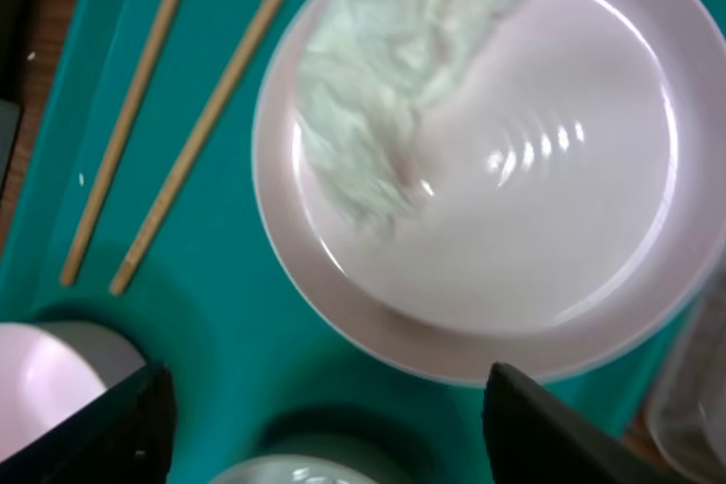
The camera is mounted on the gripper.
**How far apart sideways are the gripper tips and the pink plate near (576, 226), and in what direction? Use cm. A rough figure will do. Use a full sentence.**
In the left-right direction, the pink plate near (576, 226) is displaced from the claw by 10 centimetres to the right.

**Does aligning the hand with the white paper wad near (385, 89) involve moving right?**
Yep

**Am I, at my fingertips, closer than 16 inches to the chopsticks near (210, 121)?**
Yep

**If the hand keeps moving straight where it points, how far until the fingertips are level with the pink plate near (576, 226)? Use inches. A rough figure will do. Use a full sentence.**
The forward distance from the fingertips along the gripper's pointing direction to the pink plate near (576, 226) is 4 inches.

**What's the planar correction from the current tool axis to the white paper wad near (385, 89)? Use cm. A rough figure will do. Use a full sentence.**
Aligning the claw with the white paper wad near (385, 89) in gripper coordinates takes 2 centimetres to the right and 3 centimetres up.

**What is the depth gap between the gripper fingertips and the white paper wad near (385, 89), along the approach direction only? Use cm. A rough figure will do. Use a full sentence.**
Projected onto the approach axis, the distance from the fingertips to the white paper wad near (385, 89) comes to 15 centimetres.

